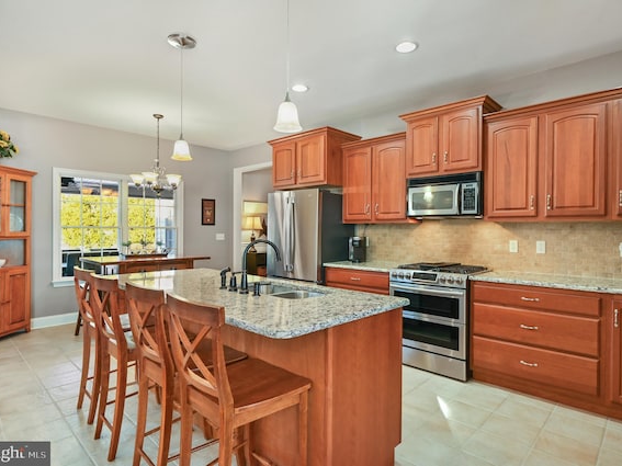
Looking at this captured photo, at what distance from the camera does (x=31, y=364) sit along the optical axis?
11.7 feet

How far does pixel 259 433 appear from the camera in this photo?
1935 mm

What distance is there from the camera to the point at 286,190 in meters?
4.88

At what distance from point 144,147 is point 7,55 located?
8.35 ft

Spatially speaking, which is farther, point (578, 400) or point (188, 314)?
point (578, 400)

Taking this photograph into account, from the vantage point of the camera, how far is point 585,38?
2.66 meters

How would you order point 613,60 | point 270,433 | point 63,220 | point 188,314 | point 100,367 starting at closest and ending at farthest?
point 188,314
point 270,433
point 100,367
point 613,60
point 63,220

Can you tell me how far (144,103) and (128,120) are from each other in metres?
0.80

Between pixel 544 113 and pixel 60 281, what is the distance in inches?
228

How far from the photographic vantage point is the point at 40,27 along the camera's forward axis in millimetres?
2749

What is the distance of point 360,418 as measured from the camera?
174 cm

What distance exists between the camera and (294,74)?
343cm

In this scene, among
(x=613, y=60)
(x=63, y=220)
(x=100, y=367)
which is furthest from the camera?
(x=63, y=220)

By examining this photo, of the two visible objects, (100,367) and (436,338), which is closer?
(100,367)

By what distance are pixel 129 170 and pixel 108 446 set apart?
4282mm

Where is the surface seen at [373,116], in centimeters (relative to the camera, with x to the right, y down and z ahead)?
(77, -142, 453)

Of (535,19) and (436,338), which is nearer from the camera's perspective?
(535,19)

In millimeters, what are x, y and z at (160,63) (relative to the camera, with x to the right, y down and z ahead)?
(-1291, -1465, 3272)

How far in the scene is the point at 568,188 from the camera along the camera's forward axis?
281 cm

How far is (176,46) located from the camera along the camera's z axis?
295 cm

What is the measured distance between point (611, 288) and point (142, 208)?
5.78 m

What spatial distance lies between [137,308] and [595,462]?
258 cm

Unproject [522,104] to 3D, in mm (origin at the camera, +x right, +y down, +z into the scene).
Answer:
(1938, -1173, 3336)
